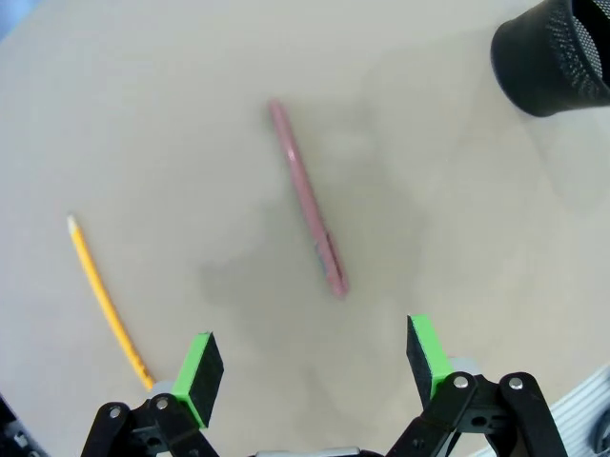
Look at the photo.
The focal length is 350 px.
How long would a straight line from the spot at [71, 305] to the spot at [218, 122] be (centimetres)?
20.5

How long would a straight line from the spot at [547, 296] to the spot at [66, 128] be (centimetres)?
42.9

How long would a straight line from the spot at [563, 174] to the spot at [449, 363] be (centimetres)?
22.1

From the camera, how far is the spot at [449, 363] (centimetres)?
10.8

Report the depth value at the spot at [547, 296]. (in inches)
9.7

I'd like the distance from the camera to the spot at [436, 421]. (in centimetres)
8.1

